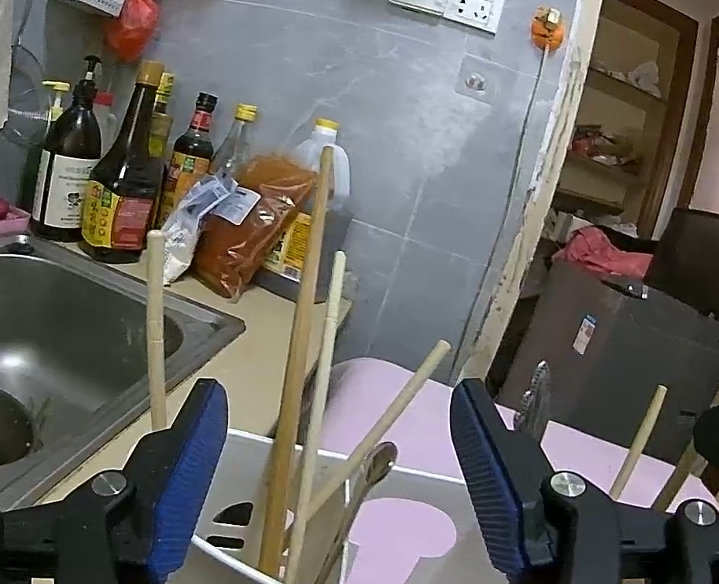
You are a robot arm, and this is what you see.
Query: What's the depth of pixel (230, 202) in this frame, in cm?
Result: 61.7 centimeters.
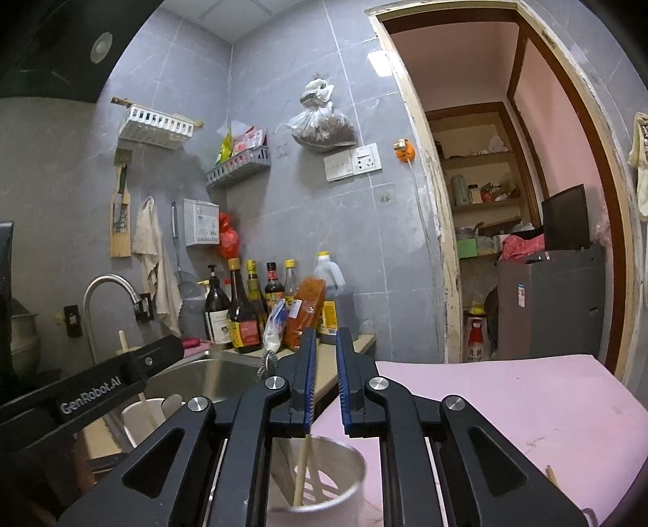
Query: What's the depth of pixel (141, 94) in this frame, in cm?
Result: 54.6 centimeters.
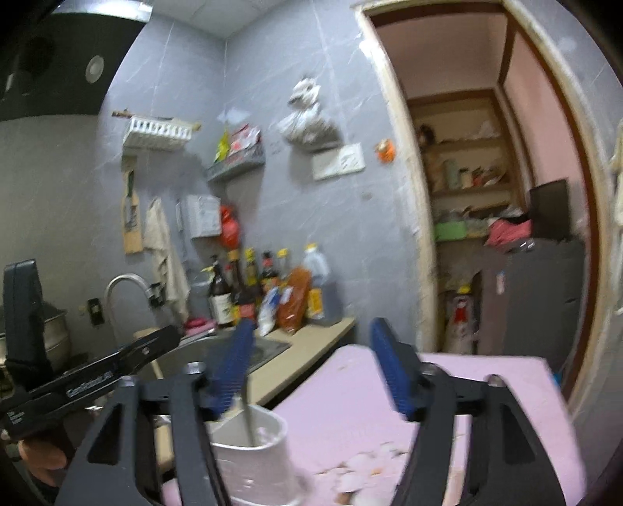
Query: What's the depth of pixel (318, 427) in this frame, in cm?
Result: 29.3 centimeters.
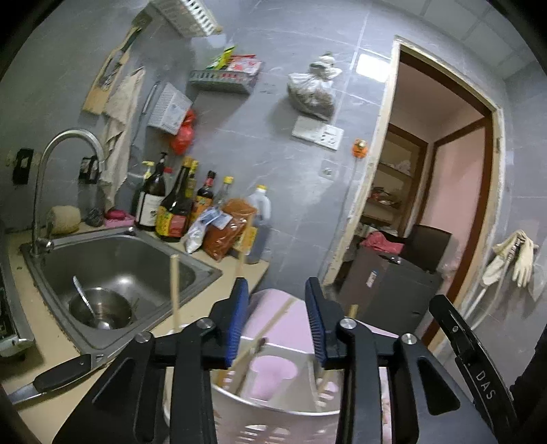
Query: What's the depth of pixel (356, 67) in this frame, in cm?
Result: 61.6 centimeters.
